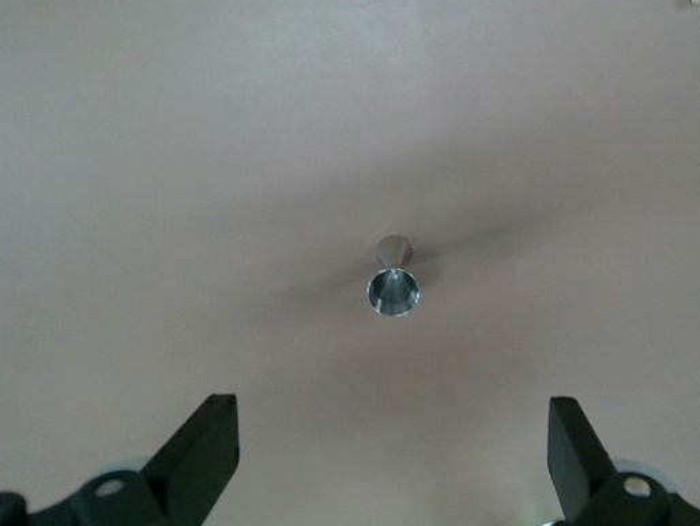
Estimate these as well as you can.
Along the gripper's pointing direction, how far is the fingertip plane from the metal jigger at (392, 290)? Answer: Moving straight along its axis, the tool tip reaches the level of the metal jigger at (392, 290) after 33.6 cm.
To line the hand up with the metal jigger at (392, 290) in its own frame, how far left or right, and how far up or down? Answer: The alignment correction needed for the metal jigger at (392, 290) in the gripper's frame is 2.5 cm left and 4.9 cm down.
